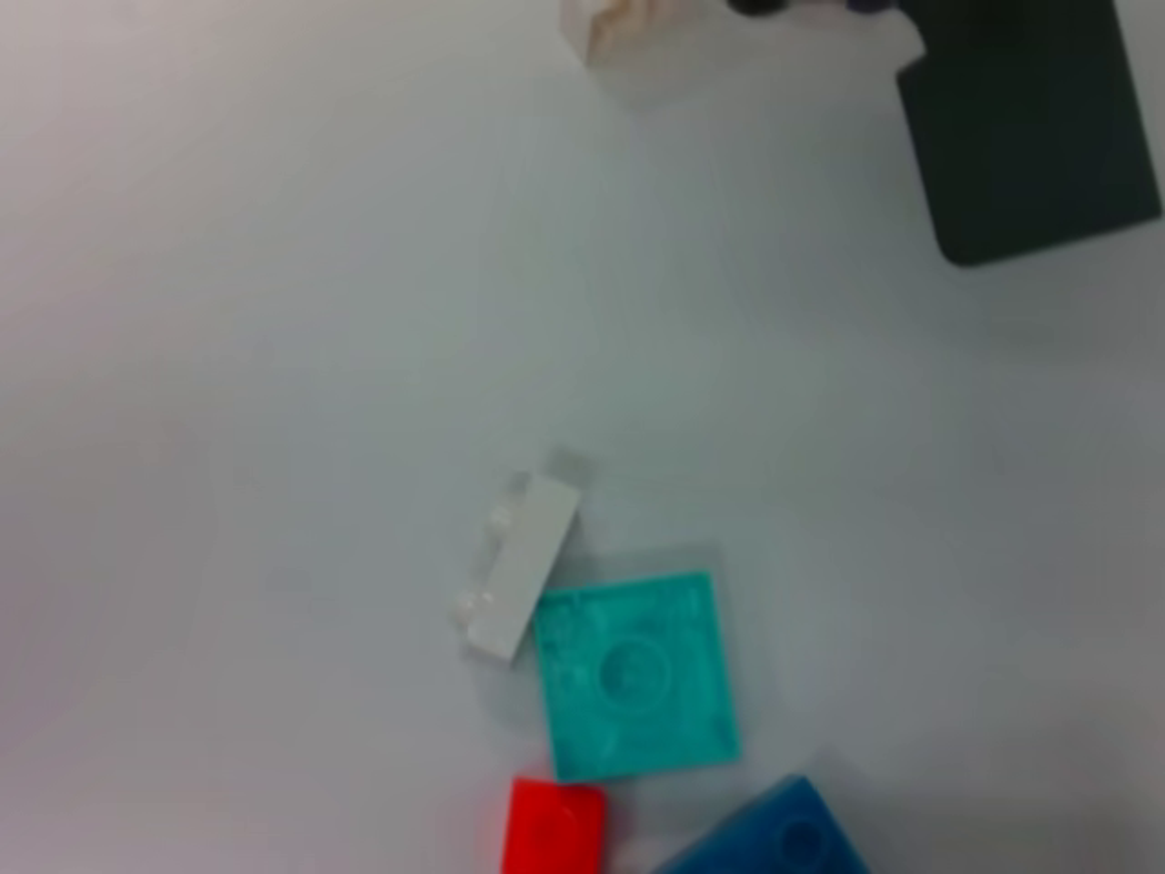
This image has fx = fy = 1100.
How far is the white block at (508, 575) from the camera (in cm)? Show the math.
Real size ≈ 3.1 cm
Endpoints: (477, 648), (550, 479)
Size in pixels = √((550 − 477)² + (648 − 479)²) = 184 px
Depth = focal length × real size ÷ size in pixels = 1100 × 3.1 ÷ 184 = 18.5 cm
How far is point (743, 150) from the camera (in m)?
0.225
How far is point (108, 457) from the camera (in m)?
0.198
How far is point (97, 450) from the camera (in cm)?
19.8
